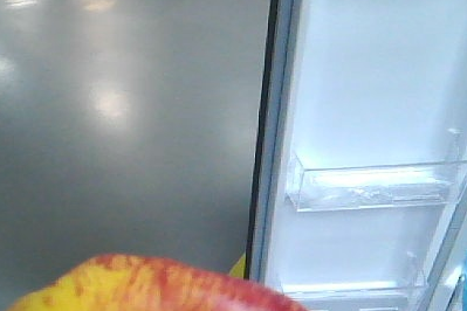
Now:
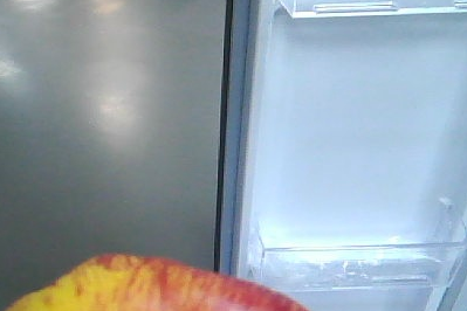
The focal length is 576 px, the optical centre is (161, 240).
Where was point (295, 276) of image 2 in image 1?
[328, 197]
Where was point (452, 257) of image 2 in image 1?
[461, 176]
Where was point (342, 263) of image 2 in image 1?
[367, 186]
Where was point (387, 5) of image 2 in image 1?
out of view
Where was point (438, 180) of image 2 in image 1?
[448, 112]
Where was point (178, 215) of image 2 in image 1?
[191, 188]
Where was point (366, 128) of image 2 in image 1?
[389, 65]
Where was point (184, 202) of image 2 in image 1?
[195, 176]
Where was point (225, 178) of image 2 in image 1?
[268, 113]
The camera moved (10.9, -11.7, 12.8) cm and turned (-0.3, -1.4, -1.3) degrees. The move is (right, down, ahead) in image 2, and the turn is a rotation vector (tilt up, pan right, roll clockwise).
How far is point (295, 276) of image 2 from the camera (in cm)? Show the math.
In image 1: (328, 197)
Lens distortion: small
Corrected for the turn = (328, 197) rotated by (0.3, 1.4, 1.3) degrees = (344, 198)
Disparity in y = 198 - 276 = -78 px
Pixels from centre = 198 - 240 = -42 px
Depth = (focal length · move down - pixels from centre · move ahead) / disparity = (576 · (-11.7) - (-42) · 12.8) / (-78) = (-6739.2 - (-537.6)) / (-78) = -6201.6 / (-78) = 79.5 cm
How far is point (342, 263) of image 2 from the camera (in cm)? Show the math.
In image 1: (367, 186)
Lens distortion: small
Corrected for the turn = (367, 186) rotated by (0.3, 1.4, 1.3) degrees = (384, 187)
Disparity in y = 187 - 263 = -76 px
Pixels from centre = 187 - 240 = -53 px
Depth = (focal length · move down - pixels from centre · move ahead) / disparity = (576 · (-11.7) - (-53) · 12.8) / (-76) = (-6739.2 - (-678.4)) / (-76) = -6060.8 / (-76) = 79.7 cm
